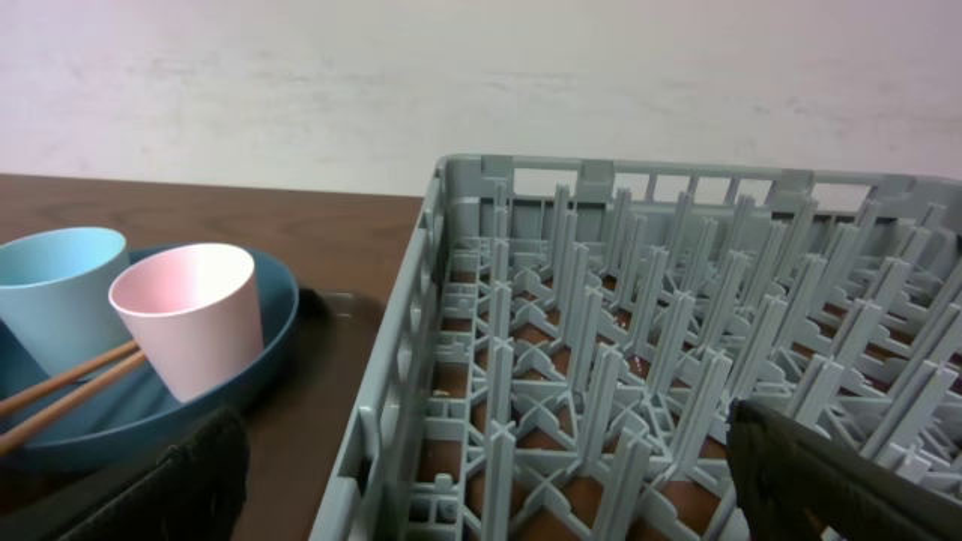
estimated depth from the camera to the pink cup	0.310 m
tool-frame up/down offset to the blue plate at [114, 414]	0.136 m down
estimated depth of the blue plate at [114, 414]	0.300 m
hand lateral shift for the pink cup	0.187 m left
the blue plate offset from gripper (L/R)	0.226 m left
